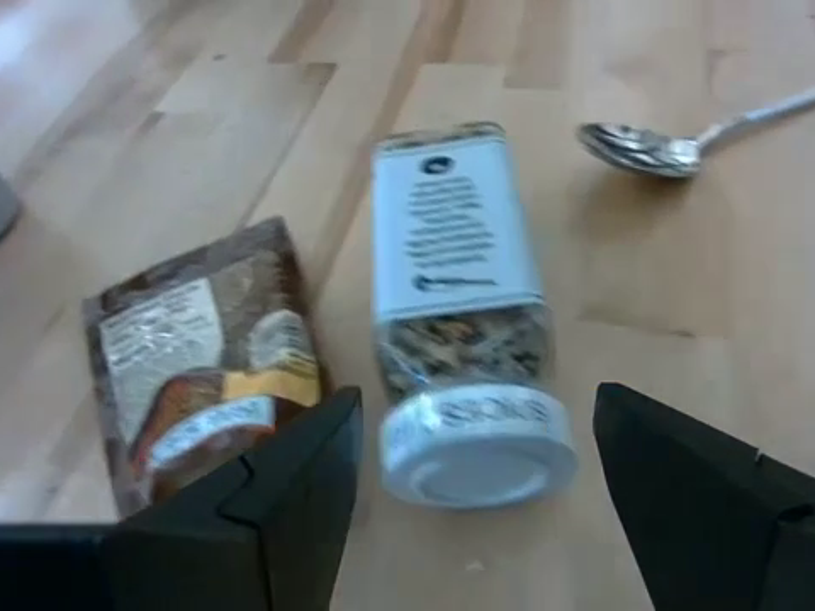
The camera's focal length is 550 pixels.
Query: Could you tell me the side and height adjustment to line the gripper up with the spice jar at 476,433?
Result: 0.1 cm to the left; 0.5 cm down
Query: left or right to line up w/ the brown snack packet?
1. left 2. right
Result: 1
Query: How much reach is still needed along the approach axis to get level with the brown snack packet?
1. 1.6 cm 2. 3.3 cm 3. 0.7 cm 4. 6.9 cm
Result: 2
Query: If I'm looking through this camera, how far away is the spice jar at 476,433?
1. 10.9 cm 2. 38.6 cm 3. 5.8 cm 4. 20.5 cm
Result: 1
